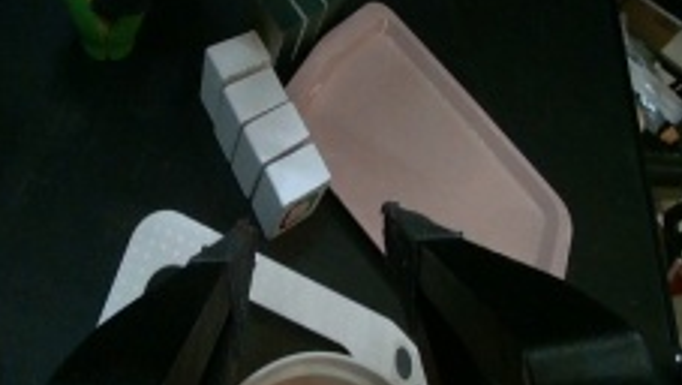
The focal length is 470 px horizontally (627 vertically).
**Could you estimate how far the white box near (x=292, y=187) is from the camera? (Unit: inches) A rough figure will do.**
About 10 in.

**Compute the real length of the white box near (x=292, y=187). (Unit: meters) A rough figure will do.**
About 0.05 m.

